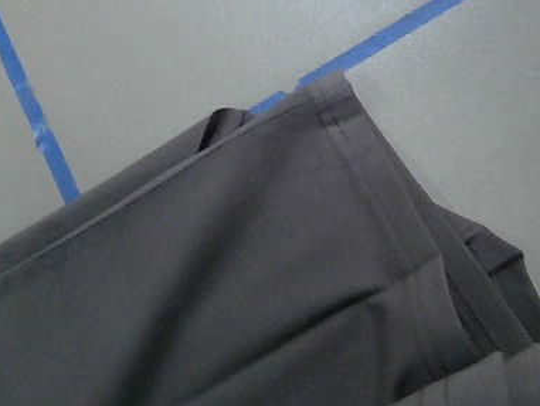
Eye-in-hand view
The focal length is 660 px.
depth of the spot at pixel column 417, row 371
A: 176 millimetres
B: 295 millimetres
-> B: 295 millimetres
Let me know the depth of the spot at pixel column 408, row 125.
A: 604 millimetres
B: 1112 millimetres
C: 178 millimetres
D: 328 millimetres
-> D: 328 millimetres
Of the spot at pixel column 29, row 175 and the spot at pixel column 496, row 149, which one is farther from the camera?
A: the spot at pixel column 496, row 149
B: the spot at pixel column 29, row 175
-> B: the spot at pixel column 29, row 175
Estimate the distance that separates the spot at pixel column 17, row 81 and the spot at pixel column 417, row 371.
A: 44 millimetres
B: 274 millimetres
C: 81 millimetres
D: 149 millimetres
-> B: 274 millimetres
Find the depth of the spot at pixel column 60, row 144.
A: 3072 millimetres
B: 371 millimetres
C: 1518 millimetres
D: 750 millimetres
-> B: 371 millimetres
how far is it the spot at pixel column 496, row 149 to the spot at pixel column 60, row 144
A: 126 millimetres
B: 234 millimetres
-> B: 234 millimetres
